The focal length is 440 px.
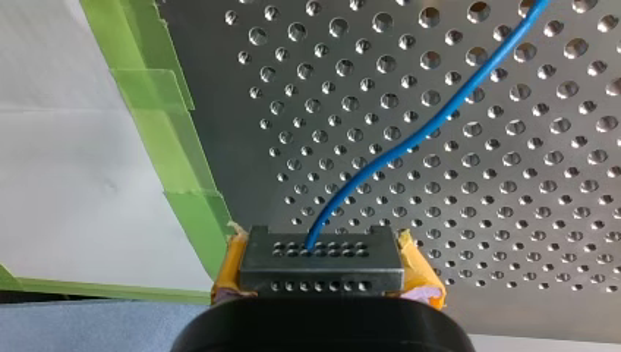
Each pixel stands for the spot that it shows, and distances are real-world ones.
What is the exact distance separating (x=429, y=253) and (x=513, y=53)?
0.488ft

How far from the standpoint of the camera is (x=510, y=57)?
199 millimetres

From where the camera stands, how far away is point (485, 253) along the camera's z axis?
28.9 centimetres

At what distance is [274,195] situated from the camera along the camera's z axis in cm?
29.1

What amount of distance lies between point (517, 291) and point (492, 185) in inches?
4.07

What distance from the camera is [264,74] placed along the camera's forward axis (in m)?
0.230

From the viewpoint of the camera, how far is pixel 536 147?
0.749 feet

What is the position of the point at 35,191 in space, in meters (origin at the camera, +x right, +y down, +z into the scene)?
(-0.217, 0.002, 0.347)

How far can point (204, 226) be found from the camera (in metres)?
0.330

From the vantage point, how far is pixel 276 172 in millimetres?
276

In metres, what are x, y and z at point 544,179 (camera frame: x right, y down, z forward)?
(0.126, -0.005, 0.241)

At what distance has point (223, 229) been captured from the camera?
32.8 centimetres

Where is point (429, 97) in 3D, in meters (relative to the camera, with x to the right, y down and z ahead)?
(0.059, -0.045, 0.221)

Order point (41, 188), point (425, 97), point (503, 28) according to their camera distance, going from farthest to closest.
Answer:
point (41, 188)
point (425, 97)
point (503, 28)

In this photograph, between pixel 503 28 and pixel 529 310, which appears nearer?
pixel 503 28

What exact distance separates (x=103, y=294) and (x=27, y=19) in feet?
0.957

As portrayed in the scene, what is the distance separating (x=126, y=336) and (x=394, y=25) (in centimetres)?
42.2

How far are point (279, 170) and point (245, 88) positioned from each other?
59mm

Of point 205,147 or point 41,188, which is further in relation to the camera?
point 41,188

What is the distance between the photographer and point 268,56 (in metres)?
0.222

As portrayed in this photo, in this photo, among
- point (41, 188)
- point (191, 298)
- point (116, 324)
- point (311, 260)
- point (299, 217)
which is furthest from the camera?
point (116, 324)

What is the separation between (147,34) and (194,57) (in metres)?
0.026

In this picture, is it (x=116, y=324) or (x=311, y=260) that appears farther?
(x=116, y=324)
